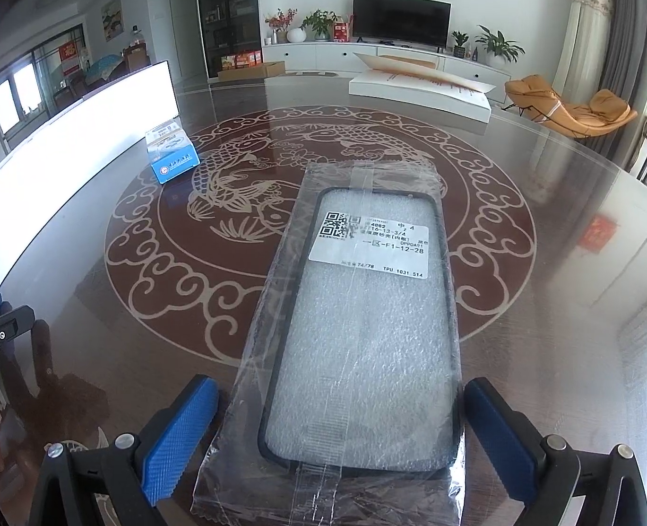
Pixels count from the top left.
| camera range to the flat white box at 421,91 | 34.1 cm |
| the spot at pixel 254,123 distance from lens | 30.9 cm |
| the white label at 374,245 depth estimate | 14.6 cm |
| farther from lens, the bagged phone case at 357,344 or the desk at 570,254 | the desk |
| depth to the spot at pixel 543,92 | 112.1 cm |
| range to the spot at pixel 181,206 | 20.4 cm |
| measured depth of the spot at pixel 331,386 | 10.2 cm |
